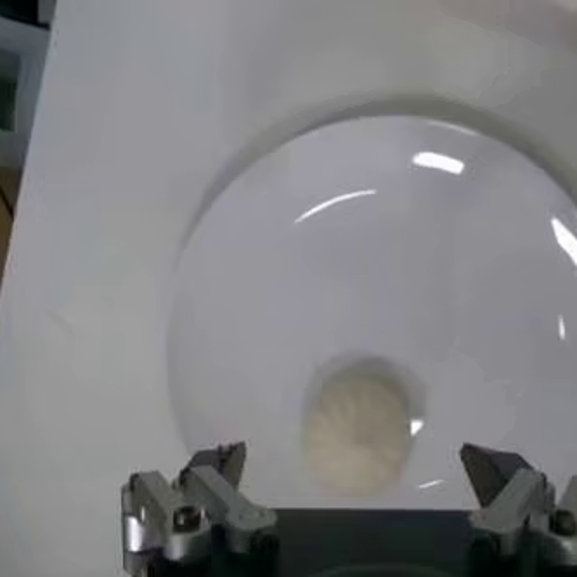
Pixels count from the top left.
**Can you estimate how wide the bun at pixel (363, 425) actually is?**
About 7.4 cm

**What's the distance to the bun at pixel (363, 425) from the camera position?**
About 38.2 cm

